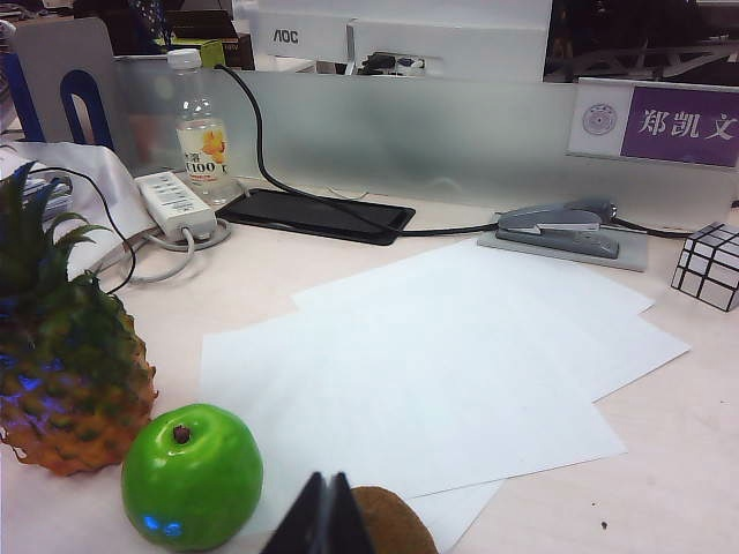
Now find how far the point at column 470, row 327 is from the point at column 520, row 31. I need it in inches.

Roughly 17.7 inches in a straight line.

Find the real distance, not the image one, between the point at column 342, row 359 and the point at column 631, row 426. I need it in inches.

Around 8.9 inches.

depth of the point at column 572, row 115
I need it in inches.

Close to 24.2 inches.

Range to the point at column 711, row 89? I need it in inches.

That's 21.6 inches.

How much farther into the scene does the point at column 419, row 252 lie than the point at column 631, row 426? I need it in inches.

by 9.2 inches

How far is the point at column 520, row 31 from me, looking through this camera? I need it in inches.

Roughly 27.9 inches from the viewpoint.

